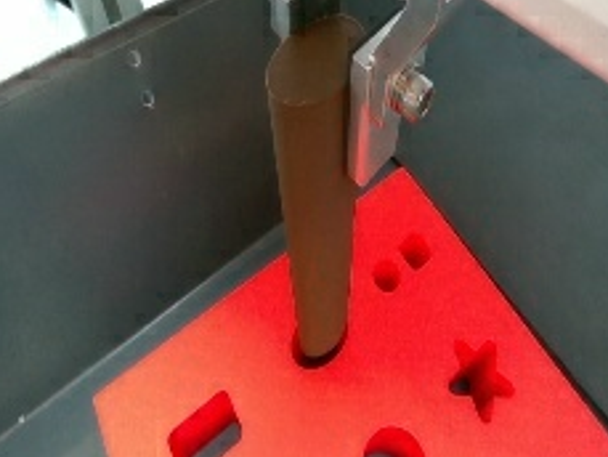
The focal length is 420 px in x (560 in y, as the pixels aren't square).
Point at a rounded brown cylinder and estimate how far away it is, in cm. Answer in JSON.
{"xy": [309, 75], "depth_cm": 12.7}
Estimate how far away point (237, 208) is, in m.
0.310
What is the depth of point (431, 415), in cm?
22.8
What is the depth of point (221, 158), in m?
0.287
